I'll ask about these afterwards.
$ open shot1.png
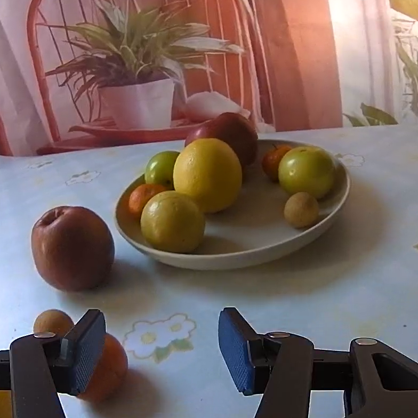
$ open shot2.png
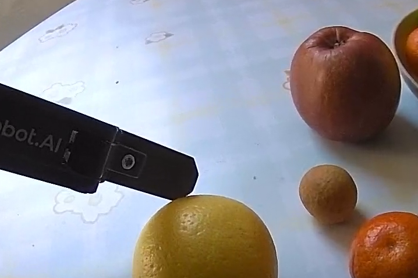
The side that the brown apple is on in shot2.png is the right.
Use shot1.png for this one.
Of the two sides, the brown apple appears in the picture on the left.
